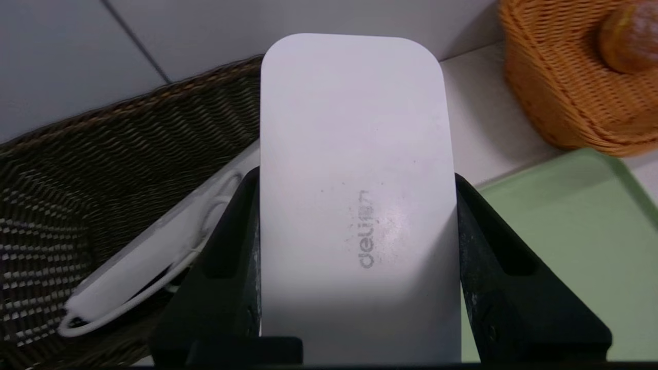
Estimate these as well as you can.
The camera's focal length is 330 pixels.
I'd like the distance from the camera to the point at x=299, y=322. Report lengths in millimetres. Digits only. 100
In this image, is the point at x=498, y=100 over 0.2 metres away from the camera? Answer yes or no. yes
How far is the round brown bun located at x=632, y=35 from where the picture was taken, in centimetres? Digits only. 37.4
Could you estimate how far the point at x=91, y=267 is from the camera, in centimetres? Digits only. 32.9
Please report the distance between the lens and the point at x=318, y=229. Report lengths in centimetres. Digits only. 10.5
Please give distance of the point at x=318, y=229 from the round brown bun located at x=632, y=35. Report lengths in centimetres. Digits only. 47.8
